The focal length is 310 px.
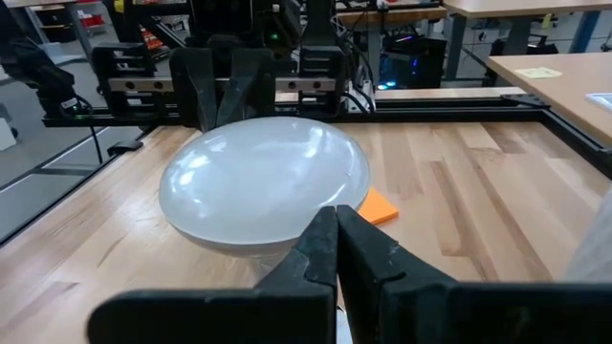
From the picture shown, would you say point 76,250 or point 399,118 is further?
point 399,118

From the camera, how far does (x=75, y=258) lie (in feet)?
1.07

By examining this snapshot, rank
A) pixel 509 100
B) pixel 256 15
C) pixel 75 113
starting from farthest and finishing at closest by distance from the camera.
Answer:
1. pixel 75 113
2. pixel 509 100
3. pixel 256 15

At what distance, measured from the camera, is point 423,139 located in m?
0.49

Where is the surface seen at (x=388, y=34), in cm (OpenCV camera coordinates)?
(56.2, -90.2, 205.6)

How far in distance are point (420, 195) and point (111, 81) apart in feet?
1.09

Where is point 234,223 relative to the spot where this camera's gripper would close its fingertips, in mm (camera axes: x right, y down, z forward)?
(-39, 3, 16)

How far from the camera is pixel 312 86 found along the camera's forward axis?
0.830 ft

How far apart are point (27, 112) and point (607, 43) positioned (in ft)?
16.42

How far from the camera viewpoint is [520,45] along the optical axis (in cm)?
160.8

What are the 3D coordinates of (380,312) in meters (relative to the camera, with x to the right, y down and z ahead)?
(0.015, 0.028, 0.061)

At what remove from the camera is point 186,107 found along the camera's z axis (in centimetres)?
23.1

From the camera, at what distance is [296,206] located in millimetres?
129

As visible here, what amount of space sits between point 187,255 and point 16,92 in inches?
126.19

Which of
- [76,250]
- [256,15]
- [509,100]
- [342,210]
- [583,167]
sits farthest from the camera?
[509,100]

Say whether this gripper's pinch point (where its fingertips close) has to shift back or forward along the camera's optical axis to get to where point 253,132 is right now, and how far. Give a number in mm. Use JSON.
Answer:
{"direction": "forward", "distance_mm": 54}

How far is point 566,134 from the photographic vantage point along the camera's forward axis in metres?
0.45

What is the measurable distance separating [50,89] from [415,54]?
6.523 feet

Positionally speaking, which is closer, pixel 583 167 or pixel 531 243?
pixel 531 243

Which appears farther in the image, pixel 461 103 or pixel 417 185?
pixel 461 103

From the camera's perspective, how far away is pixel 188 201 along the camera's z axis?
0.440 feet

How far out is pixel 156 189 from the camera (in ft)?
1.41

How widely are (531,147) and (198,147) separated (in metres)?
0.48

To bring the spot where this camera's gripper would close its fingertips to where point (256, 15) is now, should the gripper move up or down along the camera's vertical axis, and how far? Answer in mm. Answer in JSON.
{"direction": "up", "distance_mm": 138}

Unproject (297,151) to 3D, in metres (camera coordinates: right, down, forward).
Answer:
(-0.003, -0.009, 0.152)

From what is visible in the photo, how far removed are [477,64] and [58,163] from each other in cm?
346.9

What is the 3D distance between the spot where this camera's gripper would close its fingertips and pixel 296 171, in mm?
40
